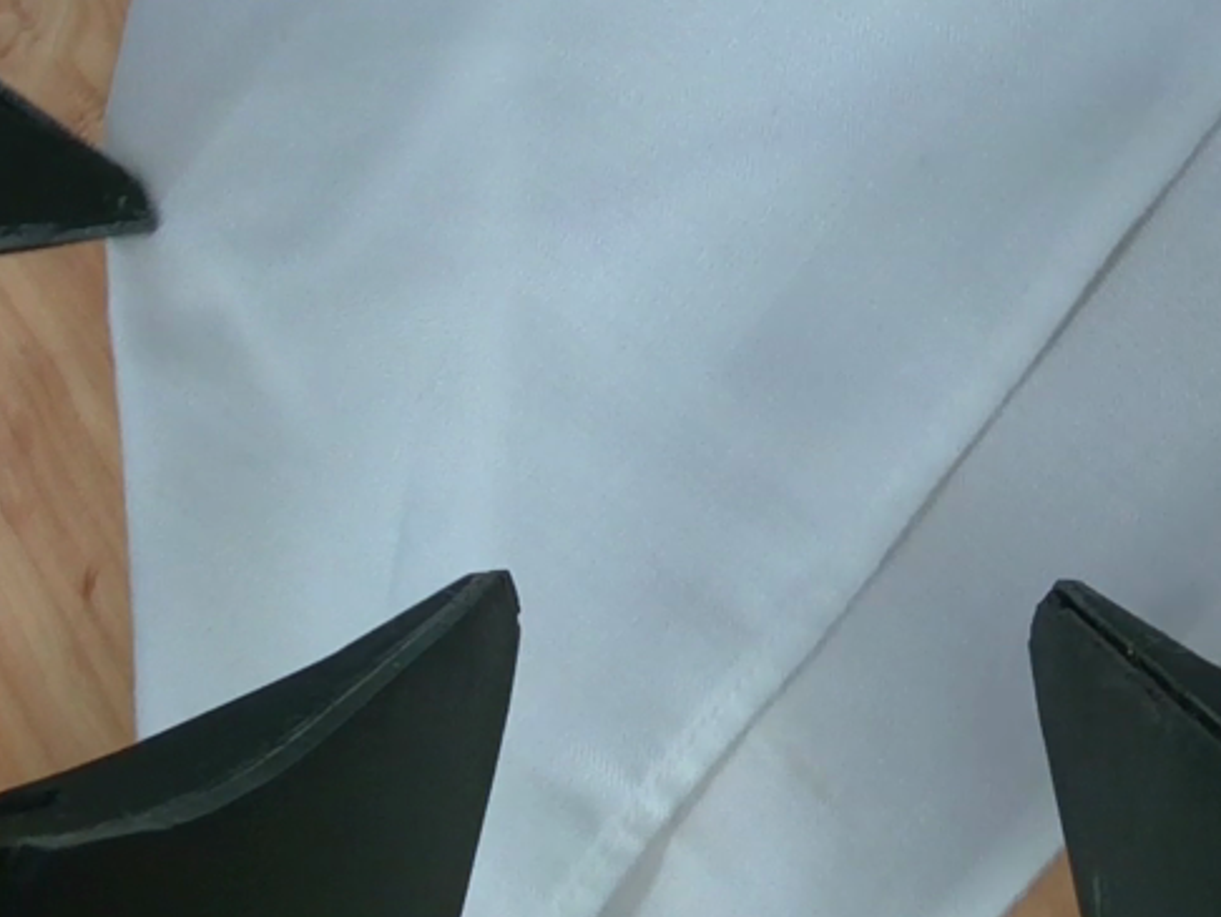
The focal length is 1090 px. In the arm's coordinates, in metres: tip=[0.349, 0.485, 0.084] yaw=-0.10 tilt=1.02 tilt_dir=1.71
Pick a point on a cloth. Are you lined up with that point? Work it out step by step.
Cloth: pixel (812, 260)
Going straight down, the gripper lands at: (891, 598)
Gap right in the picture ≈ -0.015 m
Gap up in the picture ≈ 0.068 m
Picture right, in the arm's axes = (cos(yaw), sin(yaw)) = (cos(-0.10), sin(-0.10)) = (0.995, -0.100)
Picture up, in the arm's axes = (-sin(yaw), cos(yaw)) = (0.100, 0.995)
Move = gap right * picture right + gap up * picture up = -0.015 * (0.995, -0.100) + 0.068 * (0.100, 0.995) = (-0.008, 0.069) m
Target = tip + move = (0.349, 0.485) + (-0.008, 0.069) = (0.341, 0.554) m
Length of the move = sqrt((-0.008)^2 + 0.069^2) = 0.069 m
Lined up (within 0.02 m)? 0.069 >= 0.02, so no
